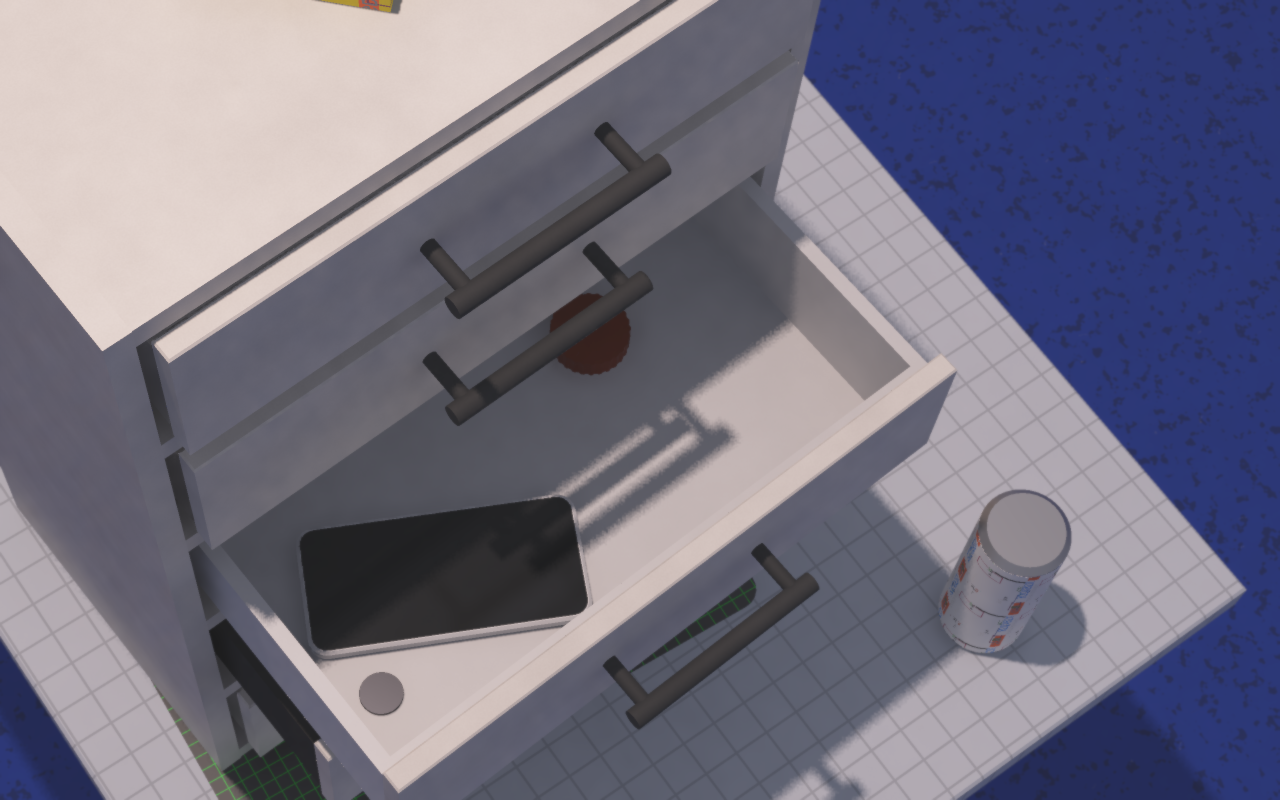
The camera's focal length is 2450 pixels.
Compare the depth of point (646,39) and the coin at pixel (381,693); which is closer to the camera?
point (646,39)
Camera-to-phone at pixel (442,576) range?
1.23 m
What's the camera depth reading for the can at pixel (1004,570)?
1.36 m
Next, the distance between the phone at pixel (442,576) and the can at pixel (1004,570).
0.33 m
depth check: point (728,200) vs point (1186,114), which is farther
point (1186,114)
